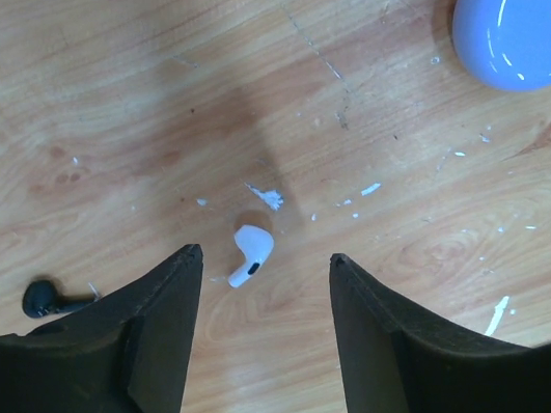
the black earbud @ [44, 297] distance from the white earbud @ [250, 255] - 94 mm
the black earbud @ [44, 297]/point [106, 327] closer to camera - Point [106, 327]
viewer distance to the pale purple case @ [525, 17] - 124 mm
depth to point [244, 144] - 157 mm
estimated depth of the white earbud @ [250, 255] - 167 mm
